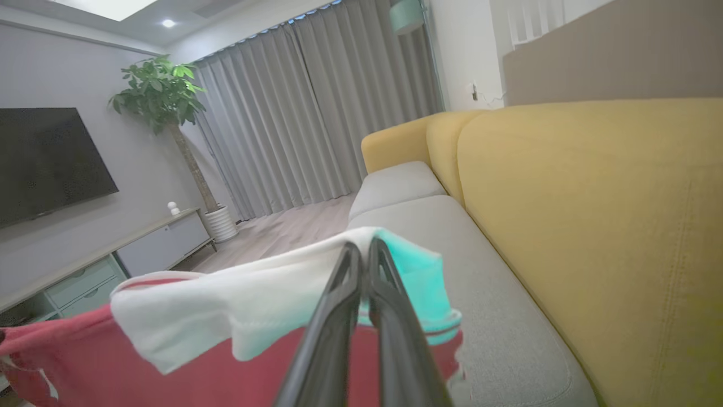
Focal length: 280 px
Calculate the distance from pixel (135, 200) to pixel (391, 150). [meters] 2.42
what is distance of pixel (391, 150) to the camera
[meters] 2.60
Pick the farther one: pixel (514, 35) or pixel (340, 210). pixel (340, 210)
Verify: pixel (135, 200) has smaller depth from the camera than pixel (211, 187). yes
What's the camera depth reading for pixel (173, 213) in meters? 2.77
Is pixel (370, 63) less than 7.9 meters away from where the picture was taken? yes
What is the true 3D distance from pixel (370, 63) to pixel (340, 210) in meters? 1.74
